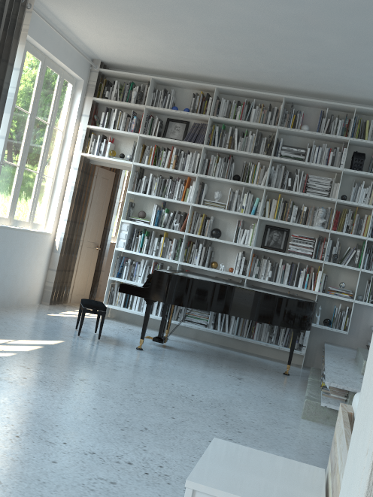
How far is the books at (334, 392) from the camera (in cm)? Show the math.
Opposite edges: (321, 389), (348, 395)
Physical size ≈ 21.7 cm
Apparent size = sqrt((348 - 321)^2 + (395 - 389)^2) = 28 px
Focal length ≈ 670 px
Depth = focal length * physical size / apparent size = 670 * 21.7 / 28 = 519.2 cm
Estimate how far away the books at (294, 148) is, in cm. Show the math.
Opposite edges: (281, 148), (305, 148)
Physical size ≈ 29.9 cm
Apparent size = 305 - 281 = 24 px
Depth = focal length * physical size / apparent size = 670 * 29.9 / 24 = 834.7 cm
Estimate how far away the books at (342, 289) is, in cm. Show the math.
Opposite edges: (328, 288), (353, 291)
Physical size ≈ 30.0 cm
Apparent size = sqrt((353 - 328)^2 + (291 - 288)^2) = 25 px
Depth = focal length * physical size / apparent size = 670 * 30.0 / 25 = 804.0 cm
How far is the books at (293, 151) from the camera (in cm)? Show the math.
Opposite edges: (280, 150), (305, 153)
Physical size ≈ 30.8 cm
Apparent size = sqrt((305 - 280)^2 + (153 - 150)^2) = 25 px
Depth = focal length * physical size / apparent size = 670 * 30.8 / 25 = 825.4 cm
